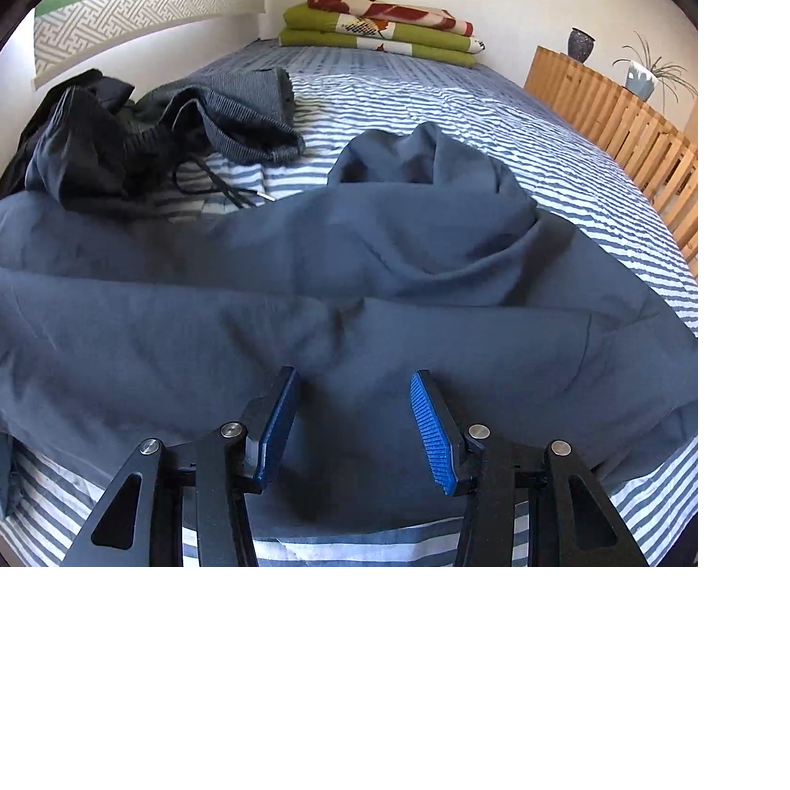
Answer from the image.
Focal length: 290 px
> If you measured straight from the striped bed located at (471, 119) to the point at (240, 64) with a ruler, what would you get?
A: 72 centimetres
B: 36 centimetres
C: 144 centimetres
A
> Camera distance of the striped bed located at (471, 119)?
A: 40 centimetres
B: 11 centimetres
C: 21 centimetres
A
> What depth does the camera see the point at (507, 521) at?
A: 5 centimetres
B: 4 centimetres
B
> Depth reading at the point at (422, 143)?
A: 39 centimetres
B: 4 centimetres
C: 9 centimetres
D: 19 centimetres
D
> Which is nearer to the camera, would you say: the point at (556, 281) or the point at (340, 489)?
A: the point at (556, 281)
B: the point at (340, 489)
B
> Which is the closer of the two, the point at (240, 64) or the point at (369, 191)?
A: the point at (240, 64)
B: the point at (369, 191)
B
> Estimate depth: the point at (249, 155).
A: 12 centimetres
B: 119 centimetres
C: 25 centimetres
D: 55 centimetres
C
